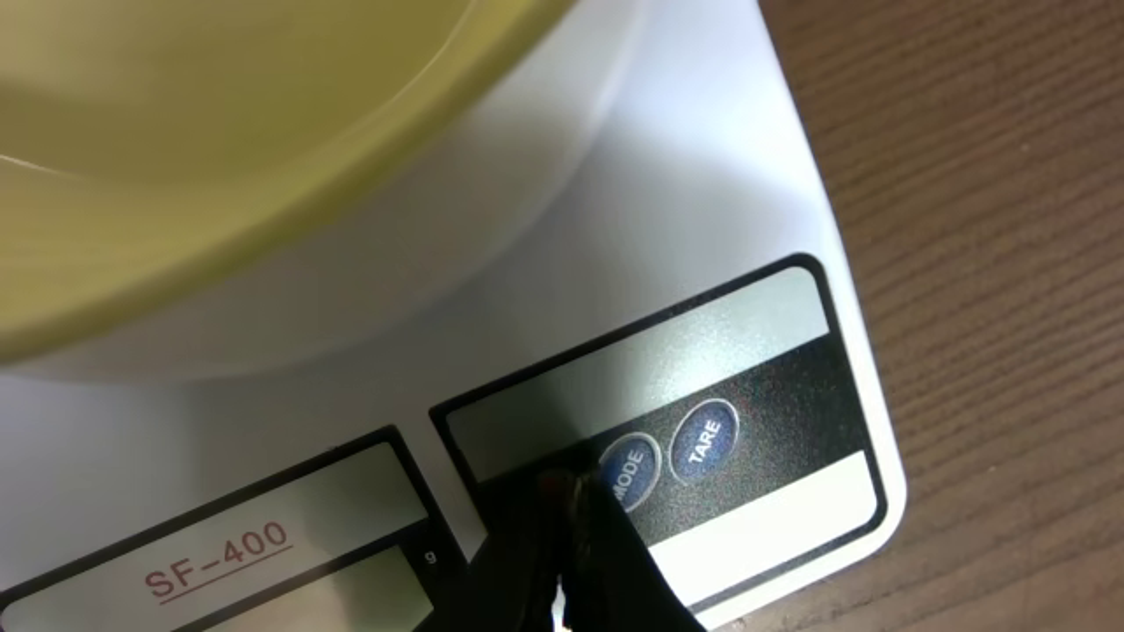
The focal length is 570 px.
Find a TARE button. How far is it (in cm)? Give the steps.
Position in the image: (705, 439)
Endpoints: (683, 482), (724, 400)
Size in pixels = √((724 − 683)² + (482 − 400)²) = 92 px
Real size ≈ 1.6 cm
Depth = focal length × real size / size in pixels = 570 × 1.6 / 92 = 9.9 cm
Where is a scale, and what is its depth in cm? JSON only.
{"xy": [650, 350], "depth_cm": 9.3}
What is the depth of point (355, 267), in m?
0.08
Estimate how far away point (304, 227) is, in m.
0.08
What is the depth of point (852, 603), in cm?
12.4
